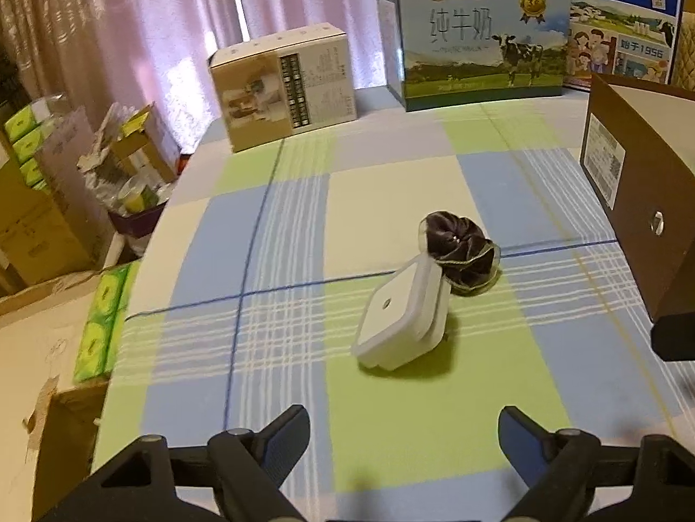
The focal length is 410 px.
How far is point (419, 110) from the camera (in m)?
0.54
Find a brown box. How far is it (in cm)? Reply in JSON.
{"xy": [146, 149], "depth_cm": 79.9}
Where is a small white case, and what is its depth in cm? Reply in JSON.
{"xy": [402, 325], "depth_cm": 22.8}
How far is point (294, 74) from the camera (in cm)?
44.4
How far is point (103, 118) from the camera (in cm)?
112.1
